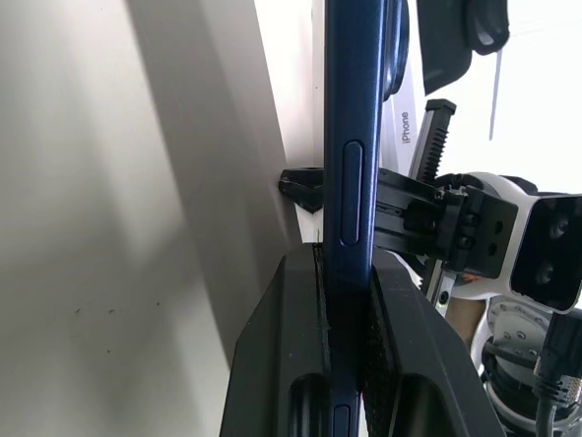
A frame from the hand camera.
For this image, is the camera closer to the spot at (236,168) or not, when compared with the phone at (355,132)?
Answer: Nope
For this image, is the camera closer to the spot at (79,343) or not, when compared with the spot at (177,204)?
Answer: Yep
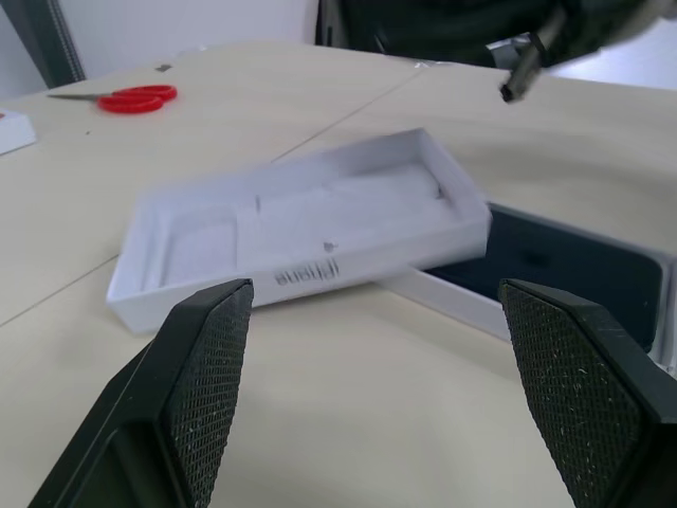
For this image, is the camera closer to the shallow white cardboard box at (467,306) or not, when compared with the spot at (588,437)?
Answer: Nope
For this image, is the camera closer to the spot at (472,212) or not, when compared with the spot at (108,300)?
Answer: Nope
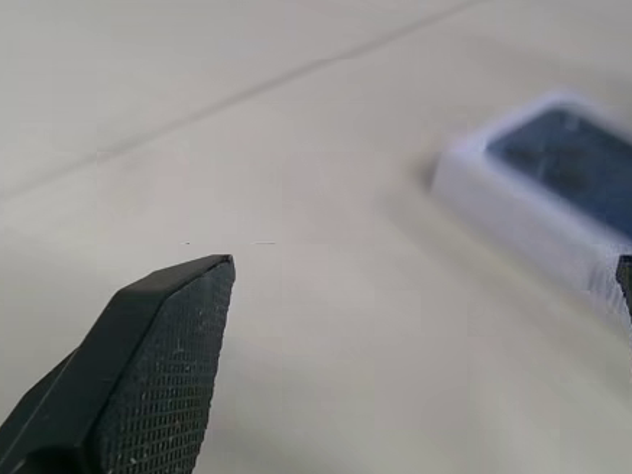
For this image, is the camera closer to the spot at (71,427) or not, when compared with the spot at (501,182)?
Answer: Yep
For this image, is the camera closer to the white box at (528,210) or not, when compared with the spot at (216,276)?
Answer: Nope
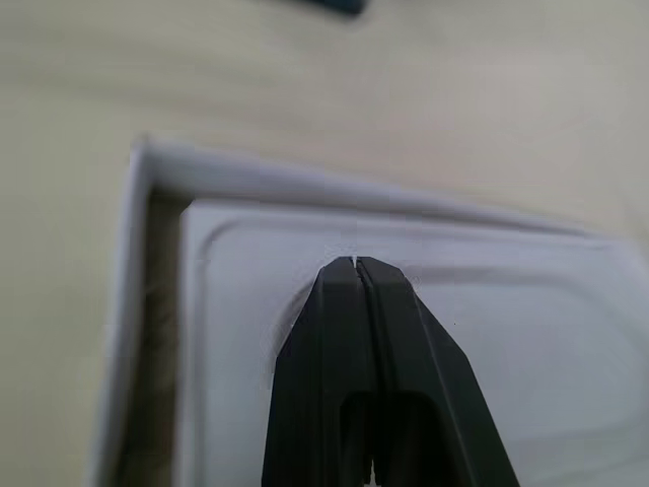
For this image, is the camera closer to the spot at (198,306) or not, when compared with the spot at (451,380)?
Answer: Nope
